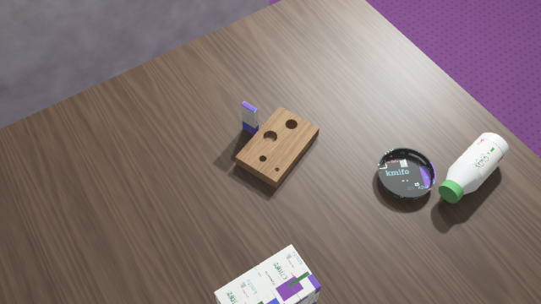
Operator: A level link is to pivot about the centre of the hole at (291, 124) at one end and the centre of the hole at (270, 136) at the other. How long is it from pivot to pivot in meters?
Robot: approx. 0.04 m
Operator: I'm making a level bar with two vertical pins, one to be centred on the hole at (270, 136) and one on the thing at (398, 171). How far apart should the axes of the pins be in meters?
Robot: approx. 0.20 m
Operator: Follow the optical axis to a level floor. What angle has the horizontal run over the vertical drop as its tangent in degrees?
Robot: approx. 32°
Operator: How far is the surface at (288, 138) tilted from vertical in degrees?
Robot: approx. 90°
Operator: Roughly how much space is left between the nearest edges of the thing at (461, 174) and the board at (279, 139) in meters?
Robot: approx. 0.18 m
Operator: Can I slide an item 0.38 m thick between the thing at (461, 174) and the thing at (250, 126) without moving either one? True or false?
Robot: false
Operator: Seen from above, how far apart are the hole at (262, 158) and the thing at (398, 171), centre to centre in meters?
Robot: approx. 0.20 m
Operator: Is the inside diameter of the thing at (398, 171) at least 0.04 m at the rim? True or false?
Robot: true
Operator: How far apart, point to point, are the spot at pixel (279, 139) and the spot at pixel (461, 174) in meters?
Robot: approx. 0.25 m
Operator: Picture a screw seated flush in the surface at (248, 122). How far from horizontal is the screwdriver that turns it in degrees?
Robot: approx. 0°
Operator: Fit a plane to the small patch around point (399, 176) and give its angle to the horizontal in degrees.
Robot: approx. 0°
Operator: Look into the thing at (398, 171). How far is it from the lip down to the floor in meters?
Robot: approx. 0.01 m
